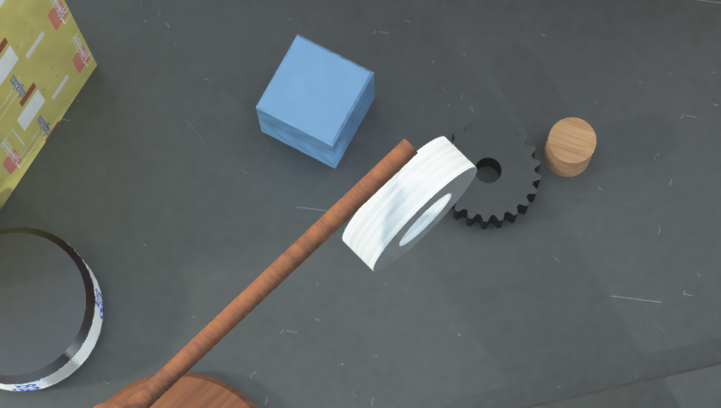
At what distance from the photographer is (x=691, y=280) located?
0.92 m

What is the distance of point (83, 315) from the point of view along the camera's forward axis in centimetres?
88.5

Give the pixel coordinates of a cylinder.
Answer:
(570, 147)

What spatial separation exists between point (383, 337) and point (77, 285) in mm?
167

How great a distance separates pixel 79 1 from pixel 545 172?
11.19 inches

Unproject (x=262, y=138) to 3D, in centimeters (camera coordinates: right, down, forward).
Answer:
(-5.5, -3.7, 94.4)

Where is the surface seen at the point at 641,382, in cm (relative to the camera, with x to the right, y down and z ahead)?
(15.0, 9.5, 89.8)

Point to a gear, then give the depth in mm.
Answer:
[508, 167], 919 mm

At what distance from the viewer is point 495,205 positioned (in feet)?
3.00

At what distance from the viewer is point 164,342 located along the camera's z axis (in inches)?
36.07

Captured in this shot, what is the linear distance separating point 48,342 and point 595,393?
0.29 metres

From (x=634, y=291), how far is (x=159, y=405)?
265 millimetres

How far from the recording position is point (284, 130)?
91.6 centimetres

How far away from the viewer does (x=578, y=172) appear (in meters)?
0.93

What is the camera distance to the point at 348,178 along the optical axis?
3.077ft

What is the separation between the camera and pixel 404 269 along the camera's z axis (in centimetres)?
92.5
